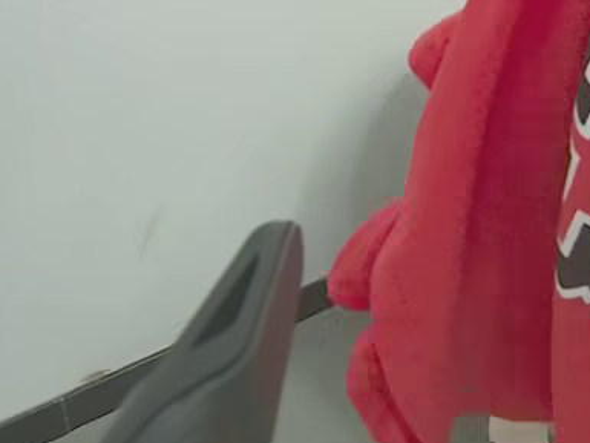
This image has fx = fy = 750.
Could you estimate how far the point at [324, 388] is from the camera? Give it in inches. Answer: 30.5
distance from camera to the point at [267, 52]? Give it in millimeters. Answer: 631
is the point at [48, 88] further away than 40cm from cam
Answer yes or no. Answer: yes
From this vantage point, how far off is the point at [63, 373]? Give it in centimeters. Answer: 71.1
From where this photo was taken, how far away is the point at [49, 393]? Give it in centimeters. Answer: 71.6
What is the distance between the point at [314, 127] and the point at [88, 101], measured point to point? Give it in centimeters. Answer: 21.0
